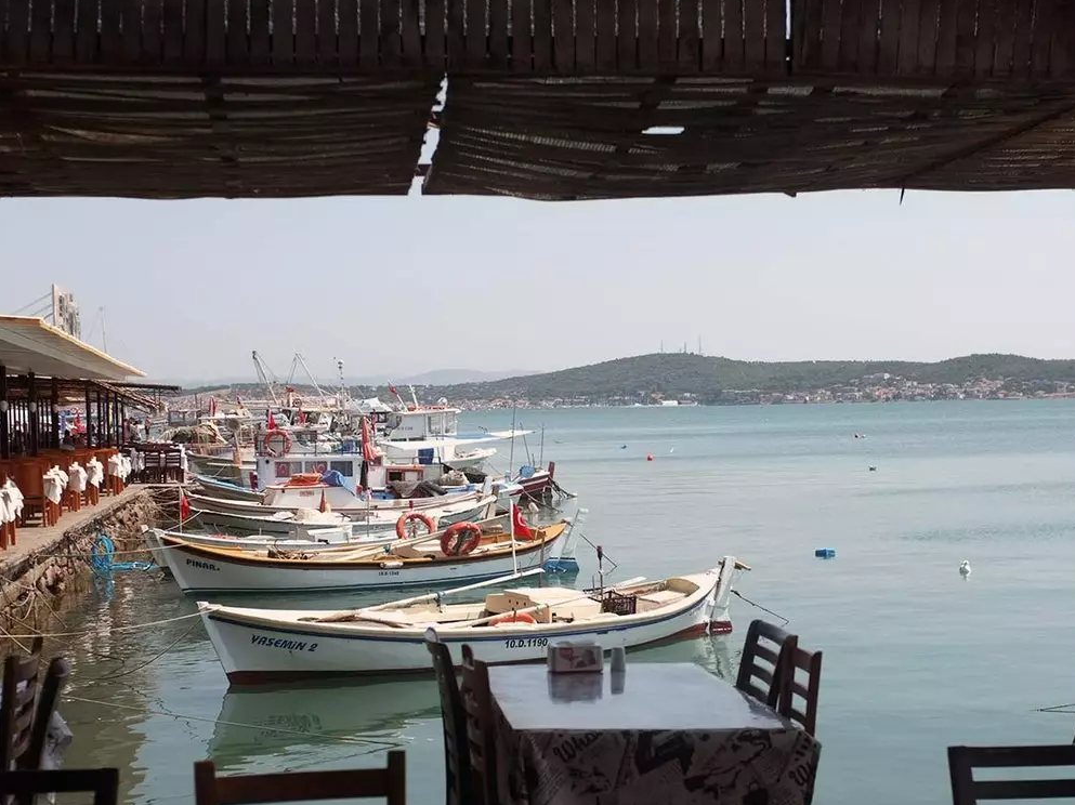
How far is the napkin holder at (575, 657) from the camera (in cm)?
517.2
